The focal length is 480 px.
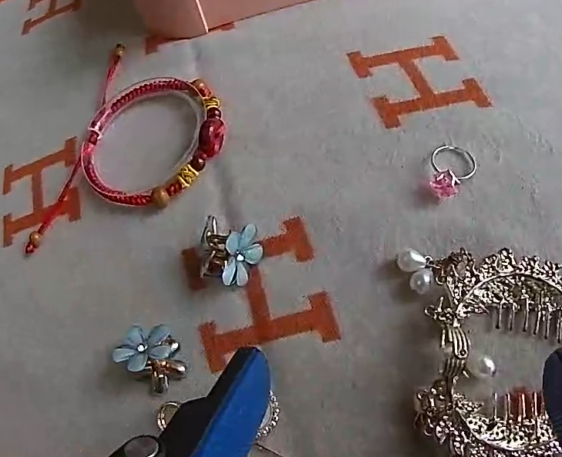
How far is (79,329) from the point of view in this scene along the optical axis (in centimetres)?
16.5

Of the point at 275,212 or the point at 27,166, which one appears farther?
the point at 27,166

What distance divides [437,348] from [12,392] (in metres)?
0.163

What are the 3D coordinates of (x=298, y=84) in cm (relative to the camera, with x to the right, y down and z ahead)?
(0.6, -5.9, 19.1)

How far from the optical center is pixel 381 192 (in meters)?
0.165

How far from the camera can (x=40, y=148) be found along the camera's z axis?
20.6 centimetres

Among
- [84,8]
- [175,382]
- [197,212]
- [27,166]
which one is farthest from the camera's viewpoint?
[84,8]

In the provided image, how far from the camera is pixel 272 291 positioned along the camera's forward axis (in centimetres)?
15.8

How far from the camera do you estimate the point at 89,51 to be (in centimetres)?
22.8

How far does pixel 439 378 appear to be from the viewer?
136mm

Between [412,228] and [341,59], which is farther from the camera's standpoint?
[341,59]

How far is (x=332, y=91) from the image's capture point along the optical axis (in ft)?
0.613

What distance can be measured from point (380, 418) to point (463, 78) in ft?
0.450

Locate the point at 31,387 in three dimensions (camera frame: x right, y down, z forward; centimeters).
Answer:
(-10.1, 5.9, 16.0)

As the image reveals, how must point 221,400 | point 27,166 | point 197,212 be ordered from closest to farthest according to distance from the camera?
point 221,400
point 197,212
point 27,166

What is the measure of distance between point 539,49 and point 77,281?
22.0cm

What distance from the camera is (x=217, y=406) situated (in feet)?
0.293

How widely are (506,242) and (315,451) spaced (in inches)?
3.73

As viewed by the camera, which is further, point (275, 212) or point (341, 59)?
point (341, 59)

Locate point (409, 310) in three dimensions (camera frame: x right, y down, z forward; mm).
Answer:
(41, 26, 147)

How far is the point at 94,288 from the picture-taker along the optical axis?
17.1cm

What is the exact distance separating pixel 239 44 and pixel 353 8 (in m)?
0.056

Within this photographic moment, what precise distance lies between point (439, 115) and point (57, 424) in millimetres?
188
